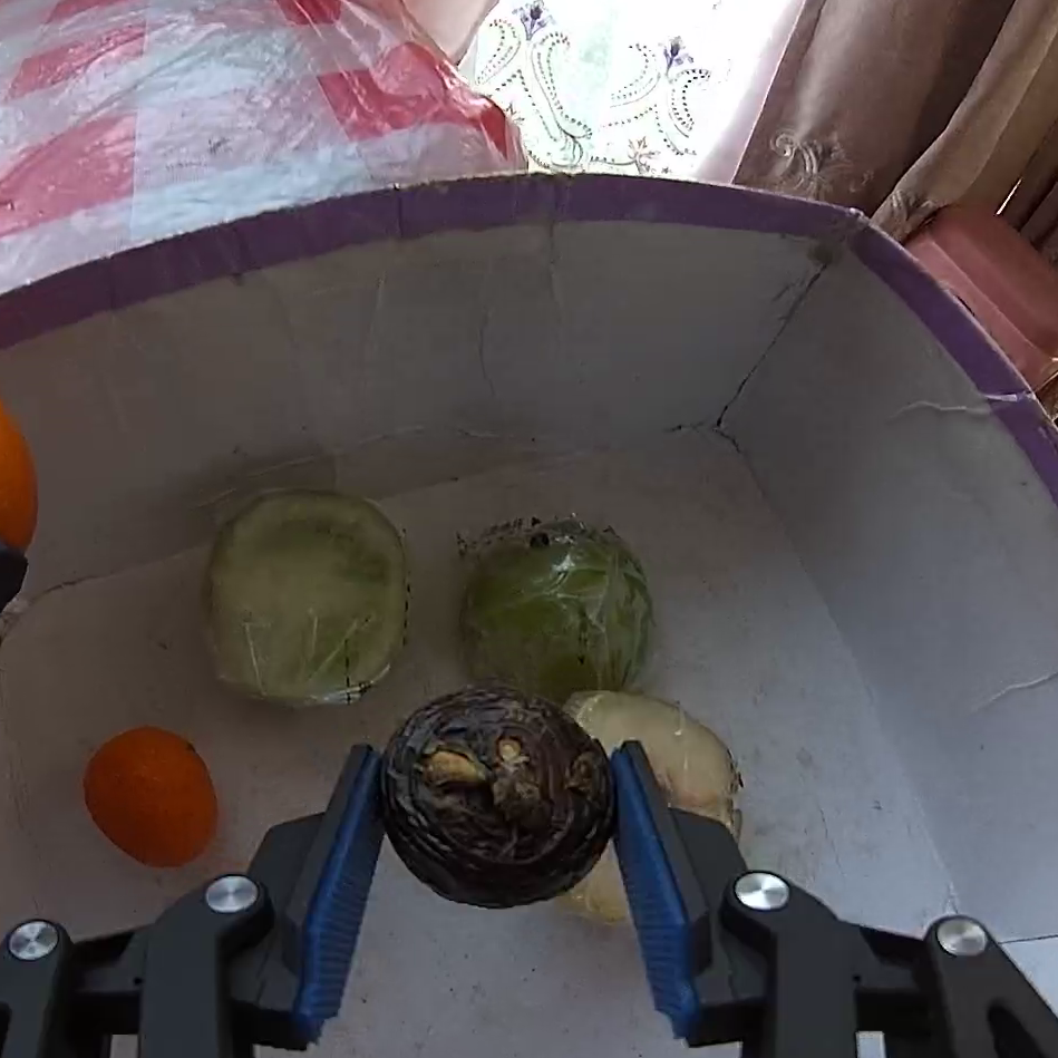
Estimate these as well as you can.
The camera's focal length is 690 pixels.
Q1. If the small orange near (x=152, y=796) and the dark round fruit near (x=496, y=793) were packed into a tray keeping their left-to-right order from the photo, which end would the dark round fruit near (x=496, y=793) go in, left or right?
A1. right

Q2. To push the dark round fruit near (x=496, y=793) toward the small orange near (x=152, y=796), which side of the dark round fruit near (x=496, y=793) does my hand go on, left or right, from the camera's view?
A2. right

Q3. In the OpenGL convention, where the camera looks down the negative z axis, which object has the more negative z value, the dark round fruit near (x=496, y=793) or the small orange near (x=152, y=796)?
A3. the small orange

